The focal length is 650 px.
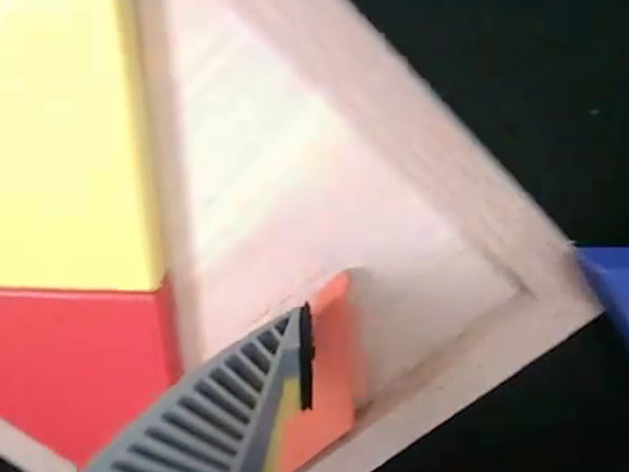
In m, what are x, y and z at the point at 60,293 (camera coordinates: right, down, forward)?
(-0.052, 0.012, 0.138)

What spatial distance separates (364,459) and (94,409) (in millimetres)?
63

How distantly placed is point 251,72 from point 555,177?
0.060 meters

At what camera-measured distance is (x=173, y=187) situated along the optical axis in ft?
0.425

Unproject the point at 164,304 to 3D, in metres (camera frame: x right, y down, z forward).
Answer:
(-0.032, 0.015, 0.140)

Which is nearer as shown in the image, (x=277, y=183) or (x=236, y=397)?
(x=236, y=397)

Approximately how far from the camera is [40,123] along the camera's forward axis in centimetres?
12.1

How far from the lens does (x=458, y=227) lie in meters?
0.129

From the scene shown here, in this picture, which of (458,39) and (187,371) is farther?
(187,371)

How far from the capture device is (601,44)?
111 millimetres

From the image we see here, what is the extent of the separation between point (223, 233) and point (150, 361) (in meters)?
0.034

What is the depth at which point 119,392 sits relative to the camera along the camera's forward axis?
5.85 inches

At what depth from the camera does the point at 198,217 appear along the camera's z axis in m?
0.132

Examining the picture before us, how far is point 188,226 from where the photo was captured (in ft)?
0.437

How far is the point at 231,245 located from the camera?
135 millimetres

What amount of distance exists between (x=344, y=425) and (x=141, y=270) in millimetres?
59
